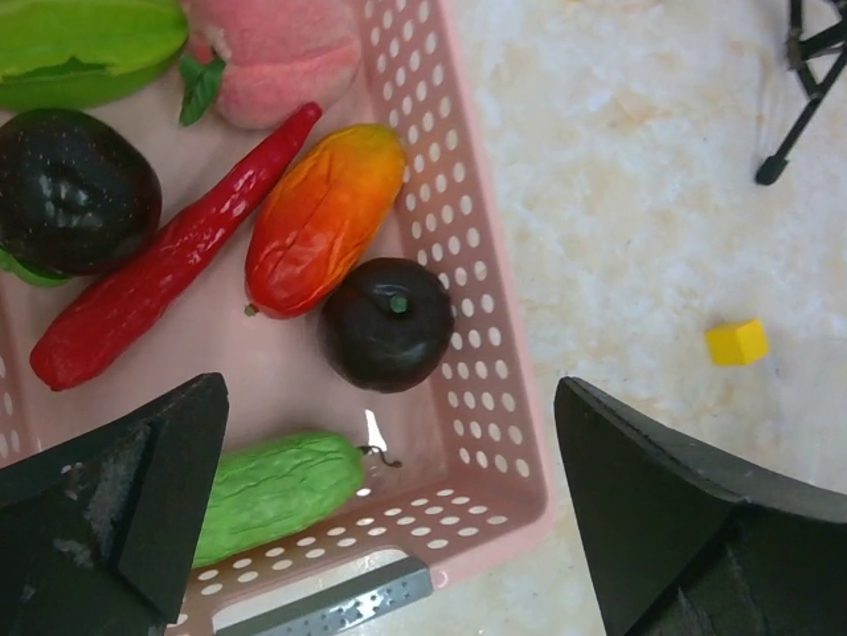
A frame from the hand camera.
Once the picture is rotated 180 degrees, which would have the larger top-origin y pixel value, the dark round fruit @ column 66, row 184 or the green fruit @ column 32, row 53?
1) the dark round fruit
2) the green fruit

2

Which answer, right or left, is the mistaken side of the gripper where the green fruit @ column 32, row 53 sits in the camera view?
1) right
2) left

1

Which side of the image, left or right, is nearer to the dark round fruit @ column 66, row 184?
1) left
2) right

1

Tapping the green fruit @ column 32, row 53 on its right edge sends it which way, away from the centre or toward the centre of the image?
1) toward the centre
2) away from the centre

2

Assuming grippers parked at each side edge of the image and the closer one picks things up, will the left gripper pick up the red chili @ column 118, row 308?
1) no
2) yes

2

